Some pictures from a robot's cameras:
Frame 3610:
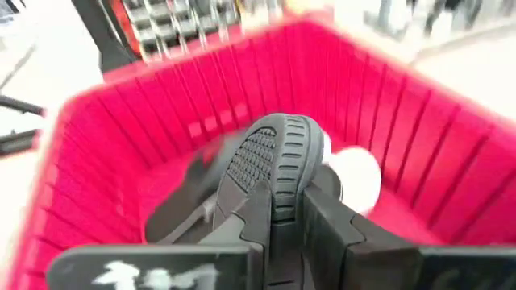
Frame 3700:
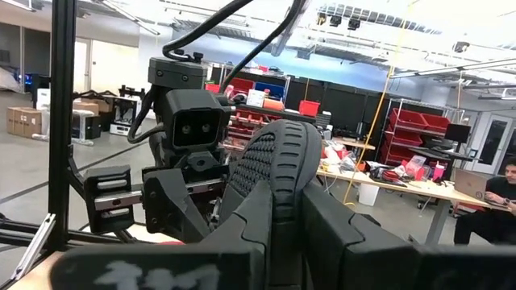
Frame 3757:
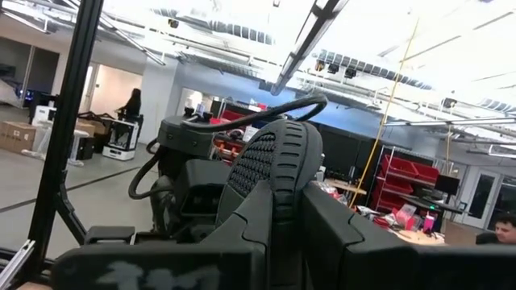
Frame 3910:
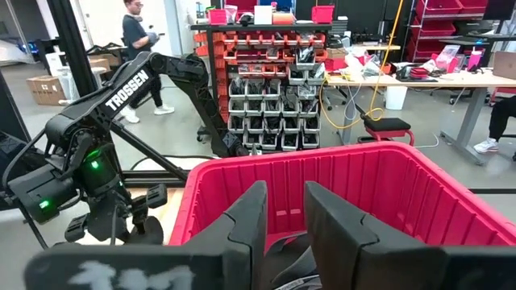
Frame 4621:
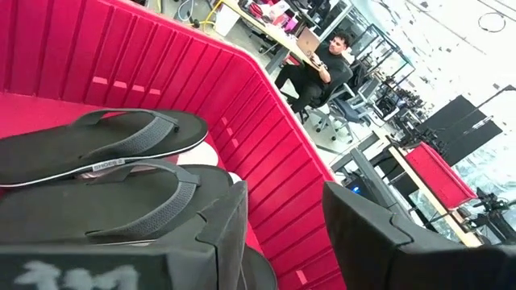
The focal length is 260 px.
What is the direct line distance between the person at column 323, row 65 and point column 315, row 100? Roughly 20.2 in in a straight line.
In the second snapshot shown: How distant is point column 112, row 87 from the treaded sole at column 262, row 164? About 241.5 in, straight-line.
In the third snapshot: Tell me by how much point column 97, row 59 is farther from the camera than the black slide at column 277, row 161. That's about 207.6 in.
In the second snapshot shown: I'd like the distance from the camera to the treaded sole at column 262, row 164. I'd say 4.6 in.
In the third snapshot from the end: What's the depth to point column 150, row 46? The camera is 213.9 in from point column 150, row 46.
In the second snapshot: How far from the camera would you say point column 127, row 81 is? That's 209.6 in.
